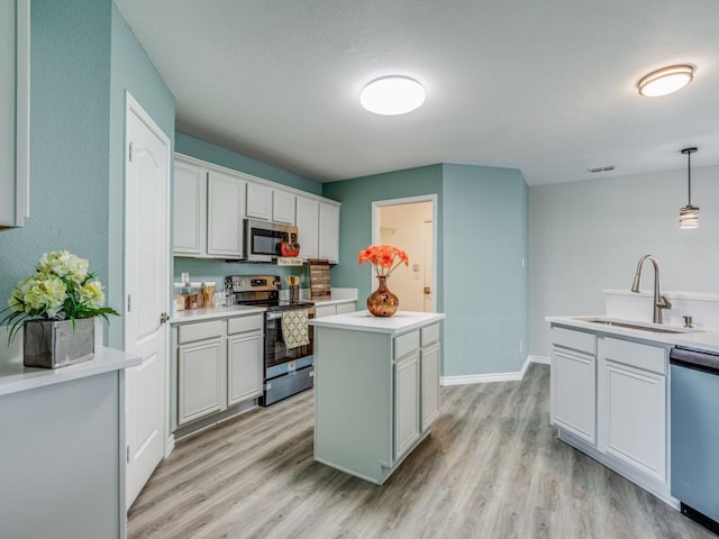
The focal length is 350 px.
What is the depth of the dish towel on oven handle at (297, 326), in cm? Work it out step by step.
Edge pixels: (295, 309), (295, 348)
Physical span: about 38.1 cm
Span in the image = 348 - 309 = 39 px
Depth = focal length * physical span / span in the image = 350 * 38.1 / 39 = 341.9 cm
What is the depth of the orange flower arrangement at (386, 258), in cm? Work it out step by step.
Edge pixels: (357, 260), (409, 260)
Physical span: about 35.7 cm
Span in the image = 409 - 357 = 52 px
Depth = focal length * physical span / span in the image = 350 * 35.7 / 52 = 240.3 cm
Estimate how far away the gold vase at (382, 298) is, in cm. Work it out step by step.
Edge pixels: (382, 275), (382, 317)
Physical span: about 29.3 cm
Span in the image = 317 - 275 = 42 px
Depth = focal length * physical span / span in the image = 350 * 29.3 / 42 = 244.2 cm
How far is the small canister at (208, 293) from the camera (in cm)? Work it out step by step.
Edge pixels: (207, 282), (207, 308)
Physical span: about 24.9 cm
Span in the image = 308 - 282 = 26 px
Depth = focal length * physical span / span in the image = 350 * 24.9 / 26 = 335.2 cm
